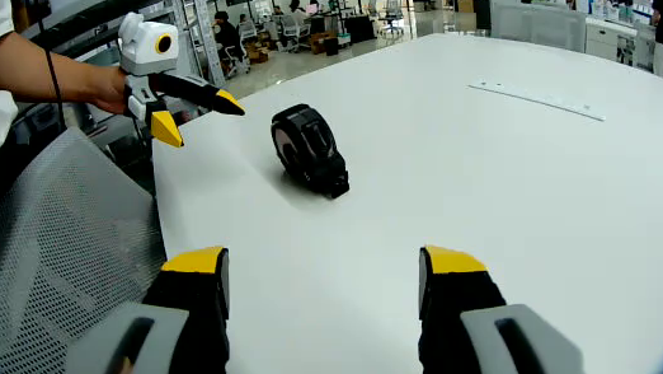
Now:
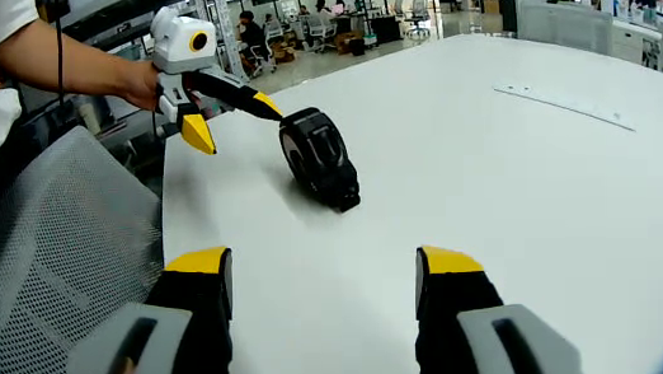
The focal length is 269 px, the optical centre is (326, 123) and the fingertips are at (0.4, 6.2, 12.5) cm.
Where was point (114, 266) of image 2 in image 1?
[114, 265]
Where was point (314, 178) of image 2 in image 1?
[307, 169]
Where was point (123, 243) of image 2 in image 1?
[121, 242]
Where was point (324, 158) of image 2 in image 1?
[316, 150]
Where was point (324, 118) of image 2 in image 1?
[314, 113]
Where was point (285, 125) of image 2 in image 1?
[278, 120]
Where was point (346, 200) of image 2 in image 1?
[337, 188]
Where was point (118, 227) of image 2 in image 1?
[115, 226]
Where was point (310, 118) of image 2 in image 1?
[302, 114]
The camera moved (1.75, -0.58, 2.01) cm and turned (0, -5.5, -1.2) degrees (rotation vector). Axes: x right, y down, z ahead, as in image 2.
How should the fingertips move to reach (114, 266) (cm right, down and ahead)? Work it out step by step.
Match in image 1: (114, 265)
Lens distortion: too large to triangulate
Depth ≈ 16.6 cm
Right of the camera ≈ -19.7 cm
Down from the camera ≈ 13.3 cm
From the fingertips = (right, down, depth) - fingertips = (-19.7, 13.3, 16.6) - (0.4, 6.2, 12.5) = (-20.1, 7.1, 4.1) cm
Would closing now pinch that exact spot? no
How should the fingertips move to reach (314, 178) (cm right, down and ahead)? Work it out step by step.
Match in image 1: (307, 169)
Lens distortion: small
Without the rotation = (307, 169) rotated by (0, 5.5, 1.2) degrees = (332, 169)
Disparity in x = 332 - 314 = 18 px
Pixels from centre = 332 - 326 = 6 px
Depth = (focal length · move right - pixels from centre · move ahead) / disparity = (269 · 1.75 - 6 · 2.01) / 18 = (470.75 - 12.06) / 18 = 458.69 / 18 = 25.5 cm
Right of the camera = (x - centre x) · depth / focal length = (314 - 326) · 25.5 / 269 = -1.1 cm
Down from the camera = (y - centre y) · depth / focal length = (178 - 123) · 25.5 / 269 = 5.2 cm
From the fingertips = (right, down, depth) - fingertips = (-1.1, 5.2, 25.5) - (0.4, 6.2, 12.5) = (-1.5, -1.0, 13.0) cm
Would closing now pinch that exact spot? no
